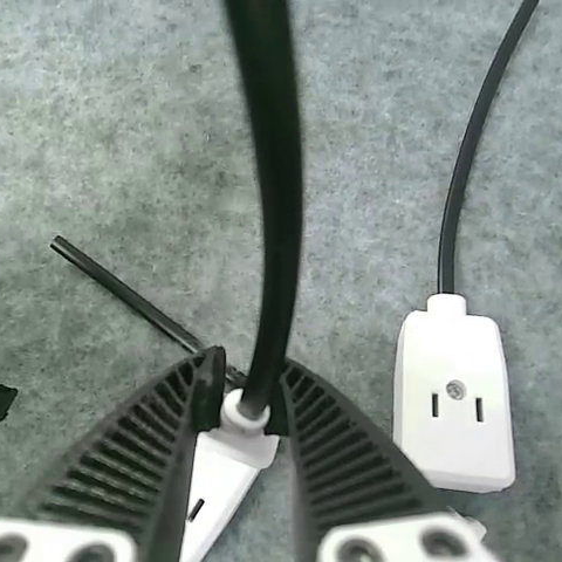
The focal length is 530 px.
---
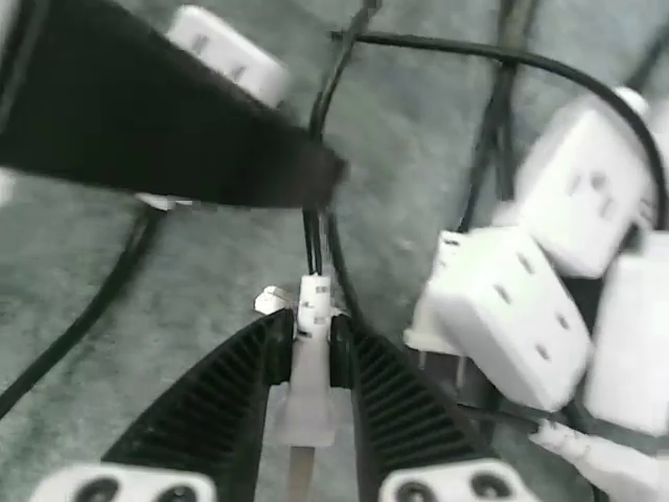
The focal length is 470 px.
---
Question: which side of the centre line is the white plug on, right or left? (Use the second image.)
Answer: Right

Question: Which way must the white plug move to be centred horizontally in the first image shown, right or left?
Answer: Left

